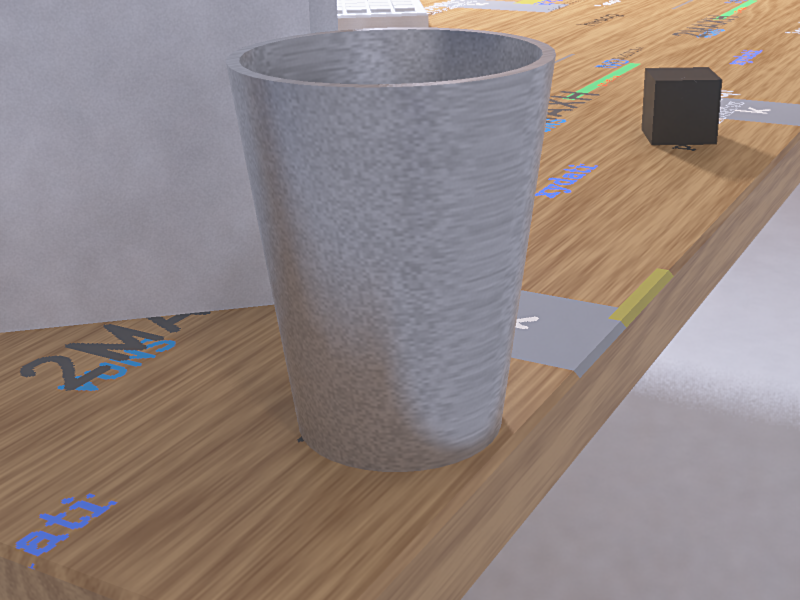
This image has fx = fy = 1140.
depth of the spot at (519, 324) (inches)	14.1
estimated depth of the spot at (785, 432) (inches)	79.7
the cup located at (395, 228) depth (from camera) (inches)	9.7
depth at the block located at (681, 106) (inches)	21.6
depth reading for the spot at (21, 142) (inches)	13.5
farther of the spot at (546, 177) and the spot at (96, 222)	spot at (546, 177)
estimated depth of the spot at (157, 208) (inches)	14.1
